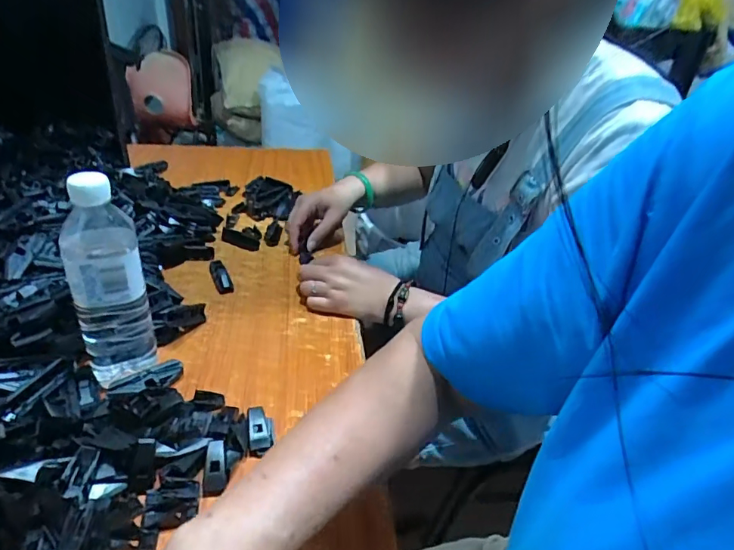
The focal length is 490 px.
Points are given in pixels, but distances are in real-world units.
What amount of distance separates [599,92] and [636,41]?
1.966 metres

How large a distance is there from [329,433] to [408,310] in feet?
1.008

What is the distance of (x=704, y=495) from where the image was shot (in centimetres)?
19.1

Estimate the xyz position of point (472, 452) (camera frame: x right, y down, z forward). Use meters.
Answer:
(0.140, 0.239, 0.664)

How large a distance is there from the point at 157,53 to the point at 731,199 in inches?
110.60

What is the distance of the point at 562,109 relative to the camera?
57.1 cm

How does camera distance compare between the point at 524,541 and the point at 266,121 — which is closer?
the point at 524,541

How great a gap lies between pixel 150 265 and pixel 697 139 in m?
0.604

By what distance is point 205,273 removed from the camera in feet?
2.243

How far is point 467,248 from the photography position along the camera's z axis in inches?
26.98

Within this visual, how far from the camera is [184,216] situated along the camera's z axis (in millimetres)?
765

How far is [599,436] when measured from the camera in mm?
233

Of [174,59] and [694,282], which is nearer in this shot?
[694,282]

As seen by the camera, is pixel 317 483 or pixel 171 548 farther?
pixel 317 483

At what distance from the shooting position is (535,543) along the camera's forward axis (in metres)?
0.262

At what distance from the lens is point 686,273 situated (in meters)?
0.205

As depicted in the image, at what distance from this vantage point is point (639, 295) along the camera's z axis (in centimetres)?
22.2

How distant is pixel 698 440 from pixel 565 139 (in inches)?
16.65

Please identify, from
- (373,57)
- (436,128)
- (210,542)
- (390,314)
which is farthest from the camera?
(436,128)

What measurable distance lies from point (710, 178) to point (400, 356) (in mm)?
219

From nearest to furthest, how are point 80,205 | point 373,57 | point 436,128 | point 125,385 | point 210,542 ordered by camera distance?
point 210,542
point 80,205
point 125,385
point 373,57
point 436,128

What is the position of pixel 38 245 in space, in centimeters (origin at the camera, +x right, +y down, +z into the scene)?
(-38.2, -3.5, 56.1)

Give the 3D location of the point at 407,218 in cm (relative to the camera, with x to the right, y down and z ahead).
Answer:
(9.2, -12.9, 112.8)
